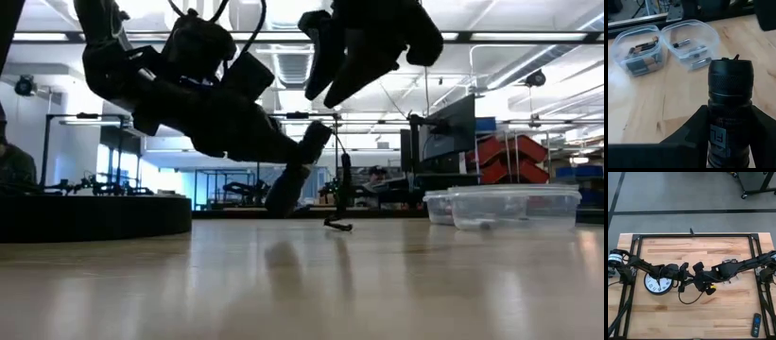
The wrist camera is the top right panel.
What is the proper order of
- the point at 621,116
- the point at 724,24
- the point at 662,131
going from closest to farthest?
the point at 662,131 → the point at 621,116 → the point at 724,24

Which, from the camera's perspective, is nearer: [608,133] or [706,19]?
[608,133]

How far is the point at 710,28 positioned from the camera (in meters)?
0.431

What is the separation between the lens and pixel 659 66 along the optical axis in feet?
1.049

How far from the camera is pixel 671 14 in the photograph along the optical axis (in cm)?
51.9

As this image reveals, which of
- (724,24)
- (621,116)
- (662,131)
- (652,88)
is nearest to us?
(662,131)

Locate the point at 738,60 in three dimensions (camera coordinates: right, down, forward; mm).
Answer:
(26, -13, 83)

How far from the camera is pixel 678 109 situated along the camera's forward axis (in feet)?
0.757

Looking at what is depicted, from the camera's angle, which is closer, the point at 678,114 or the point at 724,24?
the point at 678,114

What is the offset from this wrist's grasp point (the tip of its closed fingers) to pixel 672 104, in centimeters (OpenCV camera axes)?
(-5.6, 1.1, 13.4)

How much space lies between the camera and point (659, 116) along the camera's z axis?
228 mm

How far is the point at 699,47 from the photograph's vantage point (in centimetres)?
33.8

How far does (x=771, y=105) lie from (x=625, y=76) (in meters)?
0.279

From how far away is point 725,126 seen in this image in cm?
8.5

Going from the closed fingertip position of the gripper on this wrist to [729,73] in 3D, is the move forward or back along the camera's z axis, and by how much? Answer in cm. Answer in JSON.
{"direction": "back", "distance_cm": 2.6}

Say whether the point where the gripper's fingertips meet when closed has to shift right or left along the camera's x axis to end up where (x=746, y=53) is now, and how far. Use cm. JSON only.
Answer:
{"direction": "right", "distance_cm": 8.7}

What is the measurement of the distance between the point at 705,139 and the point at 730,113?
0.024 m

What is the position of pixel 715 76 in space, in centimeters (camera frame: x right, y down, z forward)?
(1.4, -0.4, 8.5)

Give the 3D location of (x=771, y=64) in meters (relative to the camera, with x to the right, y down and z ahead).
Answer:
(0.145, -0.036, 0.260)

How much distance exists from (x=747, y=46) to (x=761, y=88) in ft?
0.443

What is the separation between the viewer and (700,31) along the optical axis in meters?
0.425

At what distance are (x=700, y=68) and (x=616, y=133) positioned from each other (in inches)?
6.73

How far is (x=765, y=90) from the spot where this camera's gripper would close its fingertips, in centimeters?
14.1

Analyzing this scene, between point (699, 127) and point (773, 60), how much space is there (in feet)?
0.835

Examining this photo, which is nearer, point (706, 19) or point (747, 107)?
point (747, 107)

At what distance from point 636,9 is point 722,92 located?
158.67 inches

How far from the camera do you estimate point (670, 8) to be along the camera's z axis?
1.825 ft
